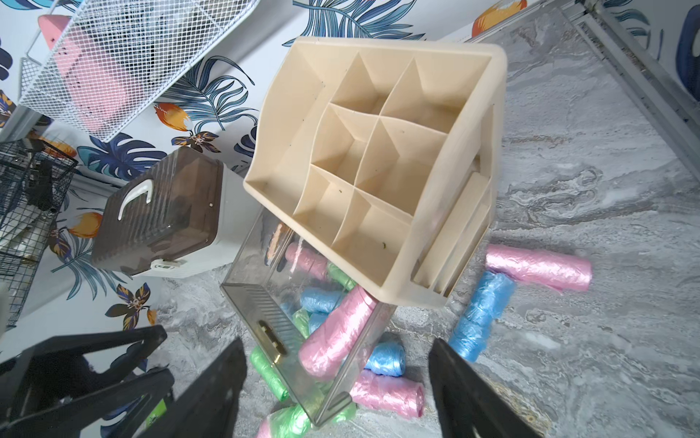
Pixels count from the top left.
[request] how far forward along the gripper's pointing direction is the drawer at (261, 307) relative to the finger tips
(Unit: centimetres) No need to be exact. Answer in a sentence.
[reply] The drawer at (261, 307) lies ahead of the gripper tips, along the gripper axis, by 16 centimetres.
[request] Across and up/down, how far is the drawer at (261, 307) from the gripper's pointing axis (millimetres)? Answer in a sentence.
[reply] The alignment correction needed for the drawer at (261, 307) in the tool frame is 98 millimetres left and 144 millimetres down.
